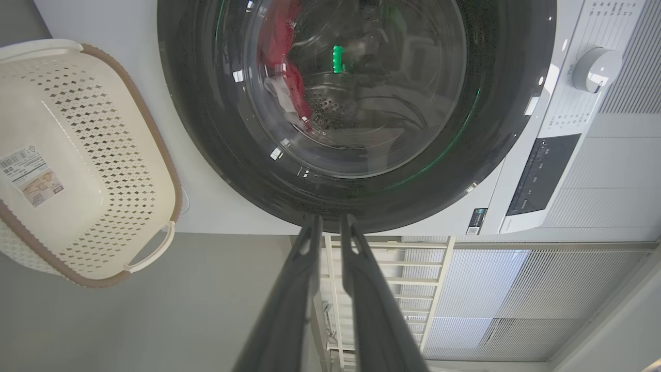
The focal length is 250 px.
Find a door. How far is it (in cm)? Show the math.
Location: (206, 129)
Edges: (179, 116), (529, 116)
Apparent span = 529 - 179 = 350 px
Real span ≈ 50.1 cm
Distance = focal length * real span / apparent span = 250 * 50.1 / 350 = 35.8 cm
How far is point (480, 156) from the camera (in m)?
0.373
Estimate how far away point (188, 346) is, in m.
0.736
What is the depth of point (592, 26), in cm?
29.4
